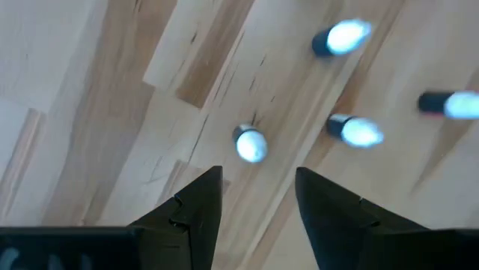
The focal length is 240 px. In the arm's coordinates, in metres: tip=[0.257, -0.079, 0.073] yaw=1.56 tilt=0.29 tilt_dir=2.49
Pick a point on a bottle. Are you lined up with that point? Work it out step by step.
Bottle: pixel (248, 138)
Where the gripper would land: (247, 161)
Error right in the picture ≈ 0.001 m
Error up in the picture ≈ 0.014 m
Picture right, in the arm's axes = (cos(yaw), sin(yaw)) = (cos(1.56), sin(1.56)) = (0.011, 1.000)
Picture up, in the arm's axes = (-sin(yaw), cos(yaw)) = (-1.000, 0.011)
Move = error right · picture right + error up · picture up = 0.001 · (0.011, 1.000) + 0.014 · (-1.000, 0.011) = (-0.014, 0.001) m
Target = tip + move = (0.257, -0.079) + (-0.014, 0.001) = (0.243, -0.078) m
Length of the move = √((-0.014)² + 0.001²) = 0.014 m
Lined up (within 0.02 m)? 0.014 < 0.02, so yes
